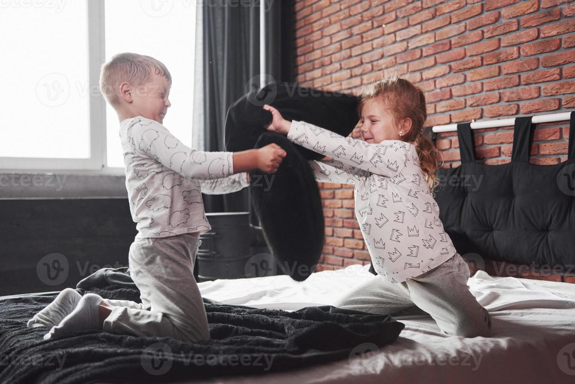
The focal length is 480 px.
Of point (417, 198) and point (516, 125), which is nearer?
point (417, 198)

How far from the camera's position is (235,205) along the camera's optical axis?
3.63 metres

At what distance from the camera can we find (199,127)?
11.6 ft

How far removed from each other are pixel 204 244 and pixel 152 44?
162 centimetres

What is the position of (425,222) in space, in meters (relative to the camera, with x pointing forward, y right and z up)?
(1.46, 0.42, -0.09)

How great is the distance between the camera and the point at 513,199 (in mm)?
2176

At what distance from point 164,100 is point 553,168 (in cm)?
163

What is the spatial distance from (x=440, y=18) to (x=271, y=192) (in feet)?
5.85

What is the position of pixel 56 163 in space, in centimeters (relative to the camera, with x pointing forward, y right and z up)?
(325, -157, 20)

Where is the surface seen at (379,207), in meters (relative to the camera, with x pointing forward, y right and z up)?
(1.47, 0.28, -0.05)

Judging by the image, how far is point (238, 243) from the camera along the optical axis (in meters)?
2.96

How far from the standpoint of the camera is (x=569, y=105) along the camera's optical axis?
2.08 m

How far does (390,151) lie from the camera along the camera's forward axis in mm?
1489

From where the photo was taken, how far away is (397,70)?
2.90 m

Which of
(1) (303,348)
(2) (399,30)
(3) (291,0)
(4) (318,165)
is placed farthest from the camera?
(3) (291,0)

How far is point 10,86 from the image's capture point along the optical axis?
124 inches

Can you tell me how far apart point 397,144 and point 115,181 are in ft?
7.76

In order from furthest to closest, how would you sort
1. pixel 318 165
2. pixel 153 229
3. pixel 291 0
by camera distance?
1. pixel 291 0
2. pixel 318 165
3. pixel 153 229

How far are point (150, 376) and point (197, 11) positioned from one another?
3.20 m

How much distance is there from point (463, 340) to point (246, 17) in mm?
3186

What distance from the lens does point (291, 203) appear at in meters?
1.46

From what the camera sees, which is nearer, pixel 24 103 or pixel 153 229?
pixel 153 229

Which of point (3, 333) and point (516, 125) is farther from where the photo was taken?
point (516, 125)
